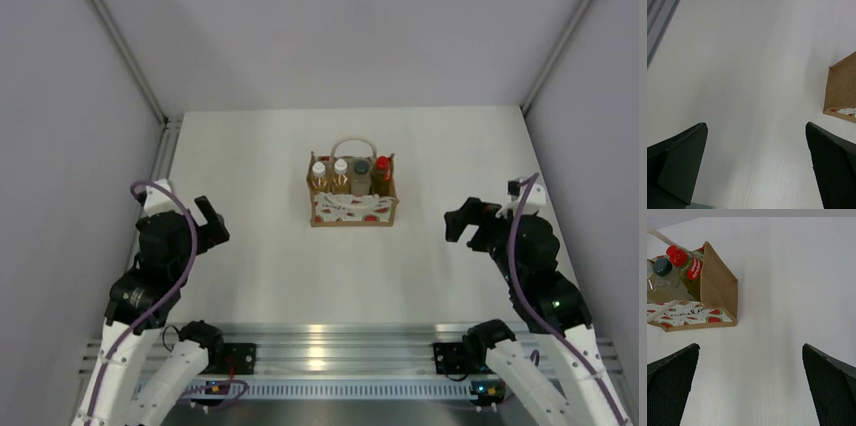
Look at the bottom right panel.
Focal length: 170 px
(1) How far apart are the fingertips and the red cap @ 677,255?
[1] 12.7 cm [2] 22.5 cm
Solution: [2] 22.5 cm
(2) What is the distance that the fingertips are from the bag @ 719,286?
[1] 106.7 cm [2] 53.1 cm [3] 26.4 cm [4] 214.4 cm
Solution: [3] 26.4 cm
